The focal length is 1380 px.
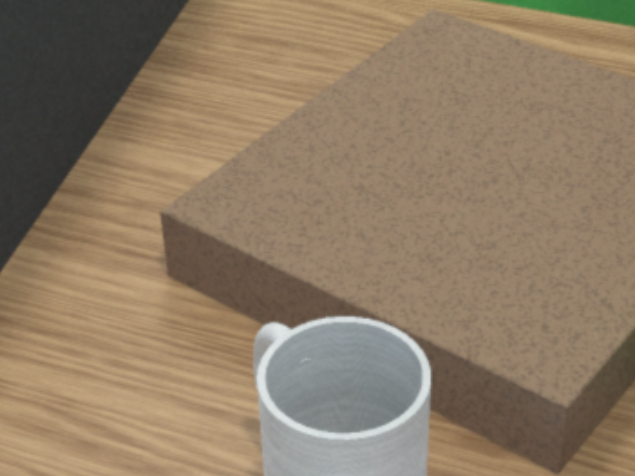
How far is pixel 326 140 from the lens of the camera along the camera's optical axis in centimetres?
74.6

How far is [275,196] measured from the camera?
70.8cm

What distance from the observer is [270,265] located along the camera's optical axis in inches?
26.25

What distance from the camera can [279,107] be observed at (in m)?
0.852

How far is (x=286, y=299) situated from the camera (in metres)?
0.673

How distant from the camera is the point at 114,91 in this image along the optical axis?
852 millimetres

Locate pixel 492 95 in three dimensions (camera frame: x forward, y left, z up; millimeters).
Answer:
(777, -99, 80)

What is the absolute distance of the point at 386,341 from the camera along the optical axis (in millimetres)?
545

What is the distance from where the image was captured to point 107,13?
82.3 centimetres

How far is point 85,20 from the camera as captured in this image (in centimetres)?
79.5
